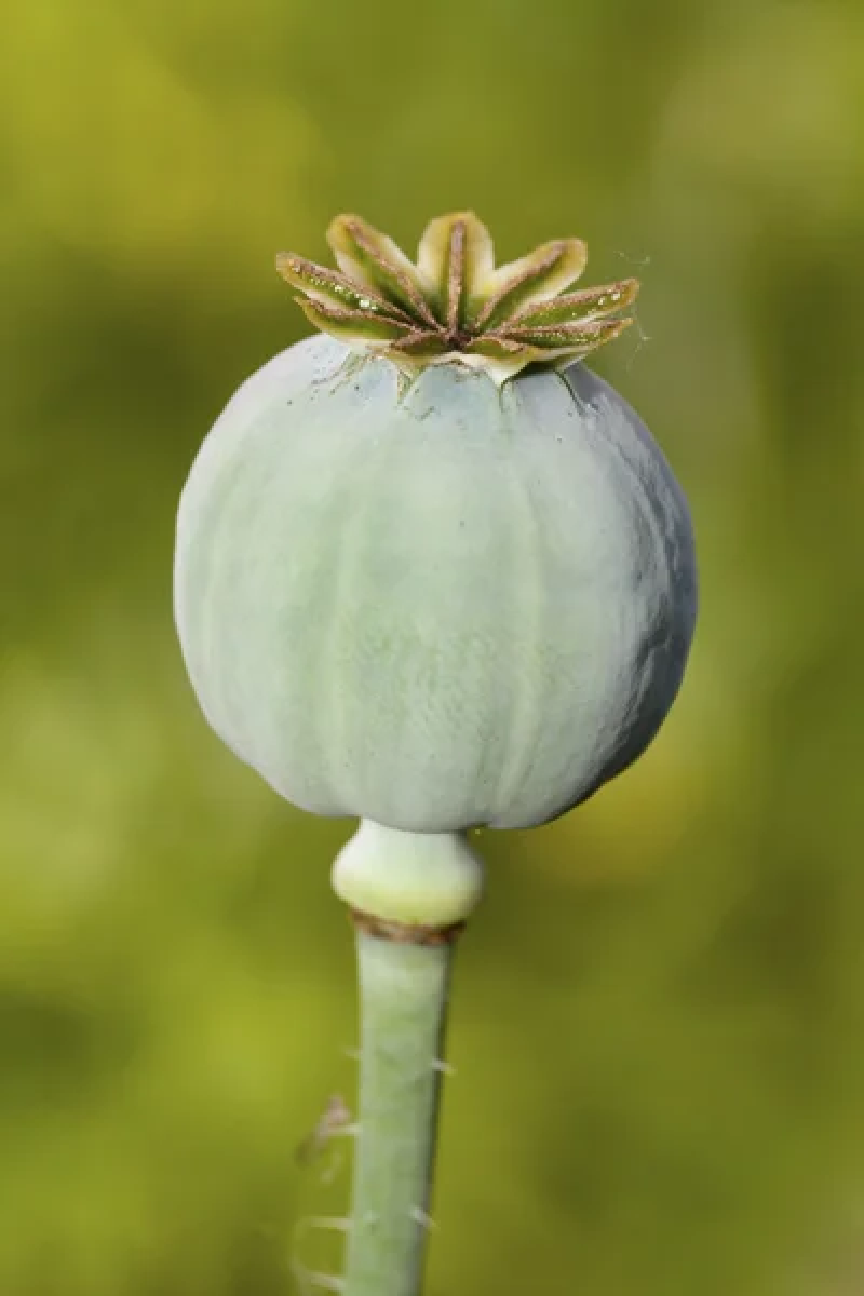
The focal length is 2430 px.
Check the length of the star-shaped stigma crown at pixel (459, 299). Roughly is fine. 3 centimetres.
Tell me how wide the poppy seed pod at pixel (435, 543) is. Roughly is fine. 4 centimetres.
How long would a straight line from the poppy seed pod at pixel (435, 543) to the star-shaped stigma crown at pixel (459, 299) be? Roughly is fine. 2 centimetres.
